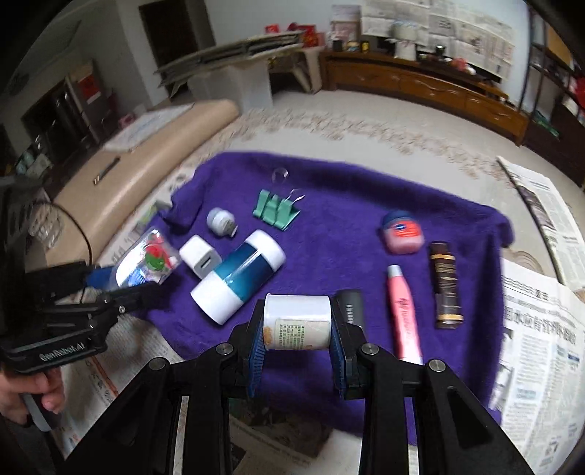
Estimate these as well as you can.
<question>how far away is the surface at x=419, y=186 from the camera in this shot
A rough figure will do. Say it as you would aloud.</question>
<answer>Nineteen centimetres.</answer>
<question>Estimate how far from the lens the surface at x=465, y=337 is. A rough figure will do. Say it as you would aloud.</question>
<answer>Thirteen centimetres.</answer>
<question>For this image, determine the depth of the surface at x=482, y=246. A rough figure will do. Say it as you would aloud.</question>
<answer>Fifteen centimetres.</answer>
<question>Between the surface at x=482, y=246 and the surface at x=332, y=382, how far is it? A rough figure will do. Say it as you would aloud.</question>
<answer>Seventeen centimetres.</answer>
